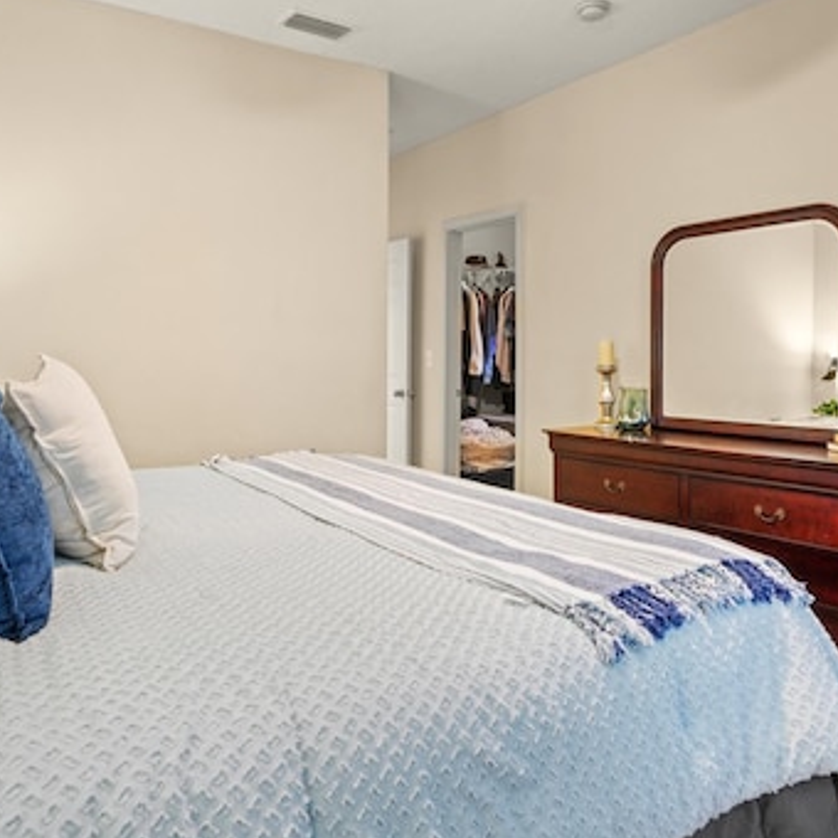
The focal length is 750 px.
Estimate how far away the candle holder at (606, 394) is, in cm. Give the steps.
Edge pixels: (606, 368), (606, 427)
True size ≈ 29.2 cm
Size in the image = 427 − 368 = 59 px
Distance = focal length × true size / size in the image = 750 × 29.2 / 59 = 371.2 cm
